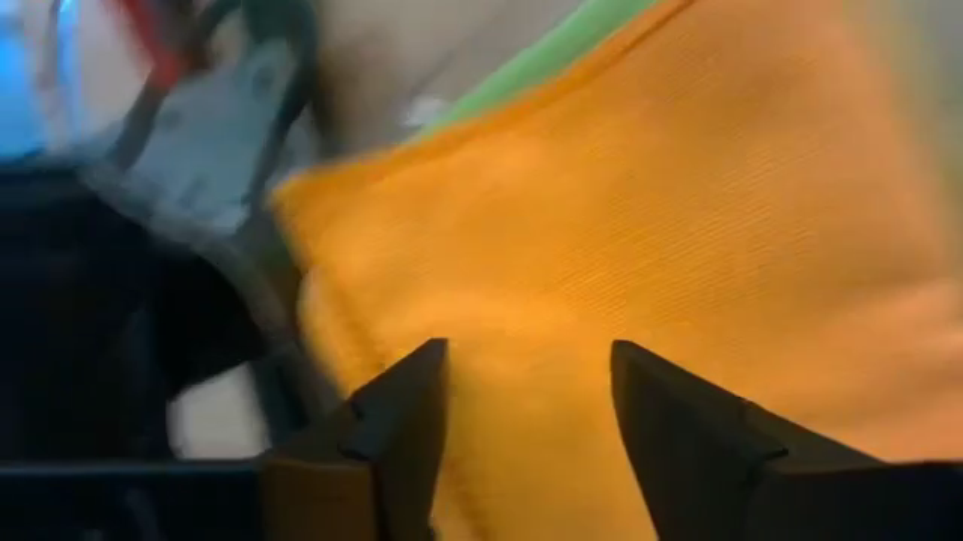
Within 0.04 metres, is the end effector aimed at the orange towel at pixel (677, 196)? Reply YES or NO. NO
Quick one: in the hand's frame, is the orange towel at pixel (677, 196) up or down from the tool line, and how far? up by 0.028 metres
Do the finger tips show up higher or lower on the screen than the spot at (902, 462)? higher
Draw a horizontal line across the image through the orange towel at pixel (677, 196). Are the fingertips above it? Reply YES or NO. NO
